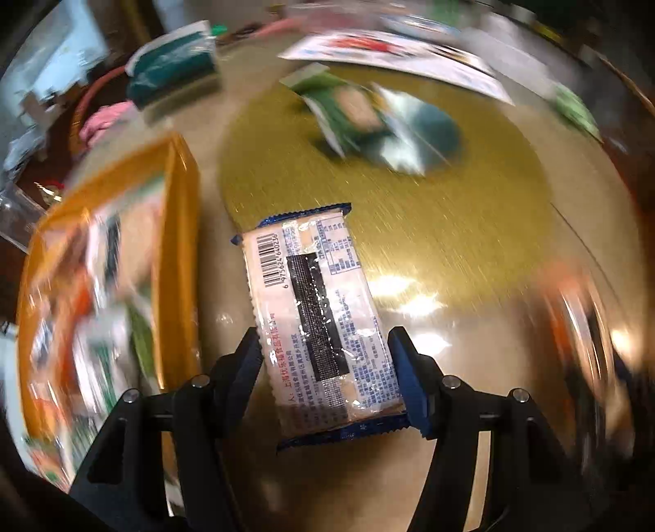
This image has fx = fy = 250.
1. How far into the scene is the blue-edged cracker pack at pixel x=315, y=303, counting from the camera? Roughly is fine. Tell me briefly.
Depth: 11 centimetres.
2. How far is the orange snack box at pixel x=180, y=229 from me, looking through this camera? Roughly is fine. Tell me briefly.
Somewhere near 13 centimetres.
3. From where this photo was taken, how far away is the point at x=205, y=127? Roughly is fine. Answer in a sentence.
It's 25 centimetres away.
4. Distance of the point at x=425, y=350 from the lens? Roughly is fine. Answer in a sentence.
I'd say 14 centimetres.
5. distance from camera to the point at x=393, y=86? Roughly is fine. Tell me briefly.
Roughly 21 centimetres.
